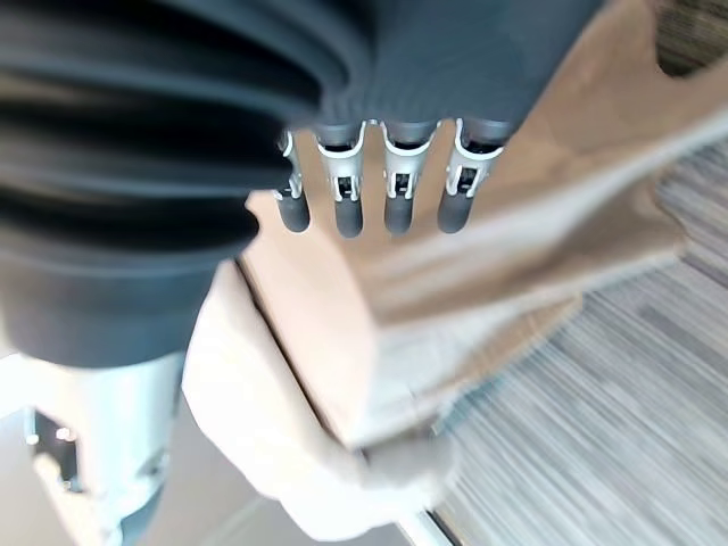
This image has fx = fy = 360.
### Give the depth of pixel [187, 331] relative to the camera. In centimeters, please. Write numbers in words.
Nine centimetres

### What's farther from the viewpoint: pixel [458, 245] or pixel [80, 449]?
Pixel [458, 245]

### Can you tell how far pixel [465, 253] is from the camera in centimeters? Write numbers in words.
Twenty-eight centimetres

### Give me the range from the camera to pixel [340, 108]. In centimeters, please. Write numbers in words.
Eight centimetres

